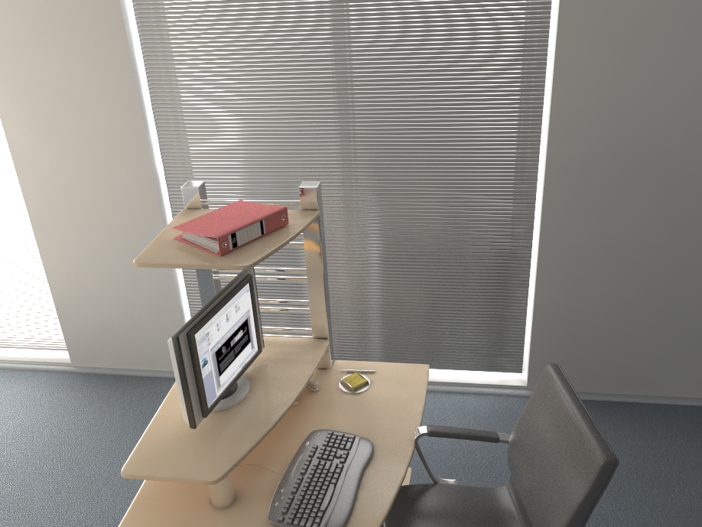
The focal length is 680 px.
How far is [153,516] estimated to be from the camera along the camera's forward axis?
223cm

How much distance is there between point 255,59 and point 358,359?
5.88ft

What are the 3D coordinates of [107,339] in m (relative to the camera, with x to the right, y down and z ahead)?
(-1.49, 0.47, 4.14)

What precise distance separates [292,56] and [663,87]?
169 cm

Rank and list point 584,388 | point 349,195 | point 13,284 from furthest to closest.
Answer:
point 13,284 → point 584,388 → point 349,195

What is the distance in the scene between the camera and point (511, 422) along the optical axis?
3649 millimetres

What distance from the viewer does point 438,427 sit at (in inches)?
97.7

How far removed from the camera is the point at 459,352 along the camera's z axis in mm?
3887

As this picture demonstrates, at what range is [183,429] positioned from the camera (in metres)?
2.38

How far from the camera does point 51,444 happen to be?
144 inches

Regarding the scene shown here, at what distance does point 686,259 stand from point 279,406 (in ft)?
7.16

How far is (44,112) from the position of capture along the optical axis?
3.51 m

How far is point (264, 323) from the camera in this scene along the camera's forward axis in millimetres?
3998

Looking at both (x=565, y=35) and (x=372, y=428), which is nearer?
(x=372, y=428)

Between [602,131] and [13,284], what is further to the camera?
[13,284]

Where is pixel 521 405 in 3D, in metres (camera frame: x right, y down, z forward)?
(0.95, 0.79, 3.77)

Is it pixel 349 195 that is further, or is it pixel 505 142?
pixel 349 195

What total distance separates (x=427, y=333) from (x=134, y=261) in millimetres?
2009

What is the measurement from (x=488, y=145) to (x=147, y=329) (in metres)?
2.25

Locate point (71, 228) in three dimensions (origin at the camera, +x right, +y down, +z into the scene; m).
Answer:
(-1.58, -0.20, 3.81)

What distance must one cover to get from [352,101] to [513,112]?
77 centimetres

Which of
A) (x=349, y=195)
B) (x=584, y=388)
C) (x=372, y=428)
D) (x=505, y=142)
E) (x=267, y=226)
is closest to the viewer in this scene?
(x=267, y=226)

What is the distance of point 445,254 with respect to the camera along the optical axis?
3.62m
